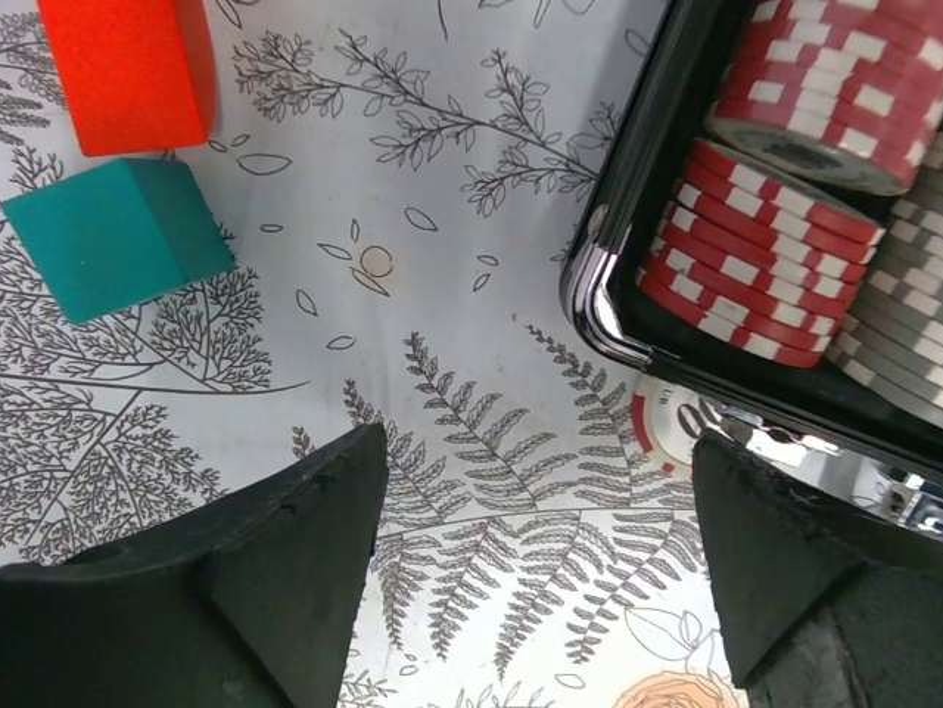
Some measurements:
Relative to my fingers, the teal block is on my left.
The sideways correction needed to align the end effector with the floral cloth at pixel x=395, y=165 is 31 millimetres left.
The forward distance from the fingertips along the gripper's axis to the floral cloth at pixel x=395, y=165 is 44 millimetres.
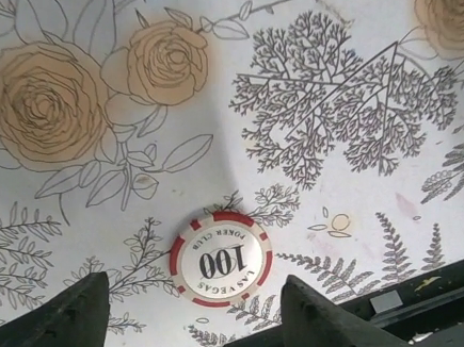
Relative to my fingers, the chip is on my right.
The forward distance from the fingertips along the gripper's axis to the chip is 22 millimetres.
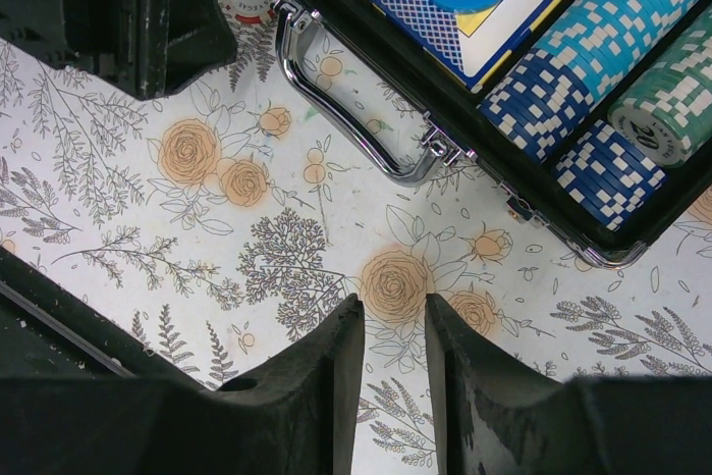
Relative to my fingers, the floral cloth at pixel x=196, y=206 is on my left.
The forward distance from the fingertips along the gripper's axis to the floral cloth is 104 millimetres.
